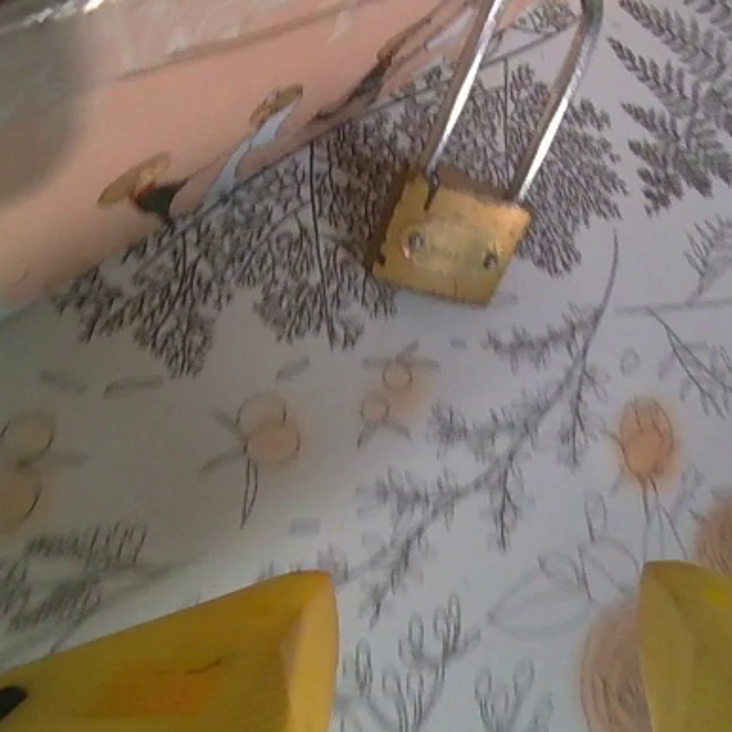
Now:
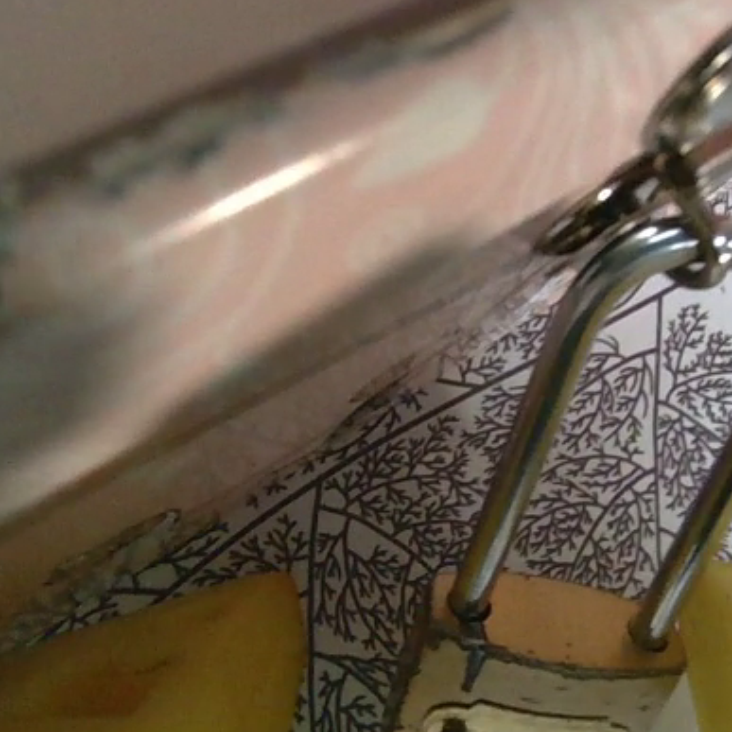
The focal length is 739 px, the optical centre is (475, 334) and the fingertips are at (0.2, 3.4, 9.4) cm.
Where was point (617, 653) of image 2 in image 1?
[500, 198]
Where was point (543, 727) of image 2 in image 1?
[462, 236]
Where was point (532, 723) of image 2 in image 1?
[457, 233]
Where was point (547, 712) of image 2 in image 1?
[466, 225]
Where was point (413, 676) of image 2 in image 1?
[397, 203]
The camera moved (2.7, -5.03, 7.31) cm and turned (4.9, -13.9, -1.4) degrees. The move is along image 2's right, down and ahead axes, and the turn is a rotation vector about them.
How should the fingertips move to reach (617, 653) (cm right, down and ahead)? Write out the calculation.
Same point in image 1: (500, 198)
Lens distortion: small
Corrected for the turn = (500, 198) rotated by (-4.9, 13.9, 1.4) degrees = (686, 262)
Parallax in y = 262 - 653 = -391 px
Pixels from centre = 262 - 334 = -72 px
Depth = (focal length · move down - pixels from centre · move ahead) / parallax = (739 · (-5.03) - (-72) · 7.31) / (-391) = (-3717.17 - (-526.32)) / (-391) = -3190.85 / (-391) = 8.2 cm
Right of the camera = (x - centre x) · depth / focal length = (617 - 475) · 8.2 / 739 = 1.6 cm
Down from the camera = (y - centre y) · depth / focal length = (653 - 334) · 8.2 / 739 = 3.5 cm
Offset = (right, down, depth) - fingertips = (1.6, 3.5, 8.2) - (0.2, 3.4, 9.4) = (1.4, 0.1, -1.2) cm
Would closing now pinch that exact spot? yes
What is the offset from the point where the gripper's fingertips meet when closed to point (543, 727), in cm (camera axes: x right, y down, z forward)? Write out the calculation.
Same point in image 1: (462, 236)
Lens distortion: small
Corrected for the turn = (462, 236) rotated by (-4.9, 13.9, 1.4) degrees = (645, 300)
Parallax in y = 300 - 727 = -427 px
Pixels from centre = 300 - 334 = -34 px
Depth = (focal length · move down - pixels from centre · move ahead) / parallax = (739 · (-5.03) - (-34) · 7.31) / (-427) = (-3717.17 - (-248.54)) / (-427) = -3468.63 / (-427) = 8.1 cm
Right of the camera = (x - centre x) · depth / focal length = (543 - 475) · 8.1 / 739 = 0.7 cm
Down from the camera = (y - centre y) · depth / focal length = (727 - 334) · 8.1 / 739 = 4.3 cm
Offset = (right, down, depth) - fingertips = (0.7, 4.3, 8.1) - (0.2, 3.4, 9.4) = (0.5, 0.9, -1.3) cm
Would closing now pinch that exact spot? yes
